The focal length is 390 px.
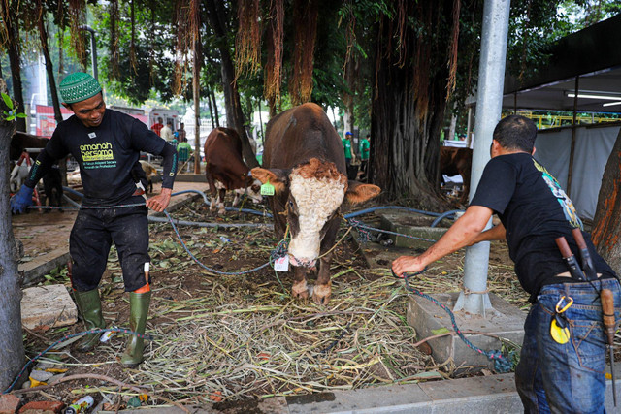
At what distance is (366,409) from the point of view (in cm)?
233

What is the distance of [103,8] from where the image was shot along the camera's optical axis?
334 inches

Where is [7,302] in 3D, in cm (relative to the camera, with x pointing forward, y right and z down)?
(254, -196, 62)

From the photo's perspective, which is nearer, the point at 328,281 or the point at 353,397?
the point at 353,397

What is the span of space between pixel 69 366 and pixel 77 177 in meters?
12.6

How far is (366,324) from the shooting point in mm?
3562

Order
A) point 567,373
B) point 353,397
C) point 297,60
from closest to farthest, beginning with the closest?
point 567,373, point 353,397, point 297,60

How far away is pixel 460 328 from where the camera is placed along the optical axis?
9.66 ft

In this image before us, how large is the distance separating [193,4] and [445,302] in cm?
382

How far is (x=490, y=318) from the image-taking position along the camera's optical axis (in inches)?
123

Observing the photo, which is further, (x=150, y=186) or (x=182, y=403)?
(x=150, y=186)

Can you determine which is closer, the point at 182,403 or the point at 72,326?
the point at 182,403

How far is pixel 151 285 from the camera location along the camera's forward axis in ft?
14.7

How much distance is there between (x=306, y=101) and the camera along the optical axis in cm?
605

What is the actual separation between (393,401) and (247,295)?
2192mm

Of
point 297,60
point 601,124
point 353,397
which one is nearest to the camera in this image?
point 353,397

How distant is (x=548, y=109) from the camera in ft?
44.3

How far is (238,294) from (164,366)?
1423mm

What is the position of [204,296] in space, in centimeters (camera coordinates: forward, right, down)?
(422, -114, 96)

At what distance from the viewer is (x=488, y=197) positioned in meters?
2.00

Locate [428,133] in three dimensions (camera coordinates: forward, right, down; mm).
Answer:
(8859, 2656, -1661)

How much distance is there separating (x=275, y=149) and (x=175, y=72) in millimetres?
1600

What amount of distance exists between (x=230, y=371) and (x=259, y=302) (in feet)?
3.96
